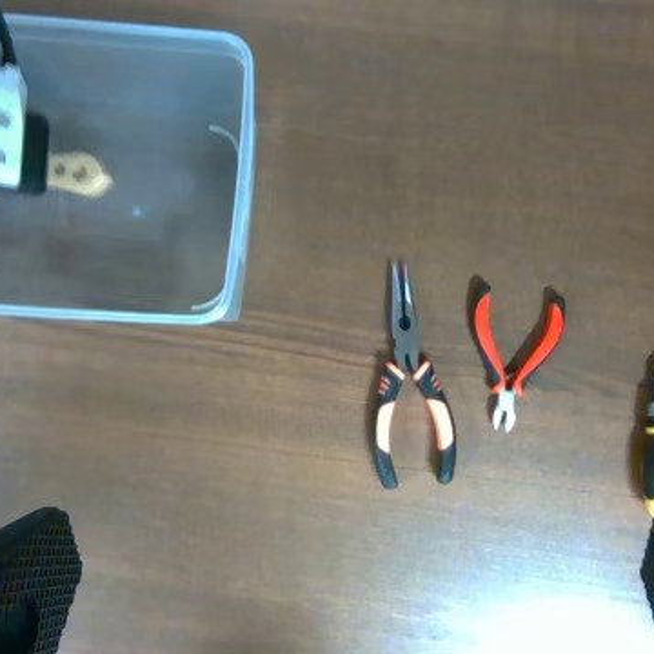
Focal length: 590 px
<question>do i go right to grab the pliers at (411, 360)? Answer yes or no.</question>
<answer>yes</answer>
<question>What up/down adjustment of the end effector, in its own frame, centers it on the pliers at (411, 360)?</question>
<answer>down: 5.4 in</answer>
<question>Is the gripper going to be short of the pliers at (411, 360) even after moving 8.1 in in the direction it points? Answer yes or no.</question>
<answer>yes</answer>
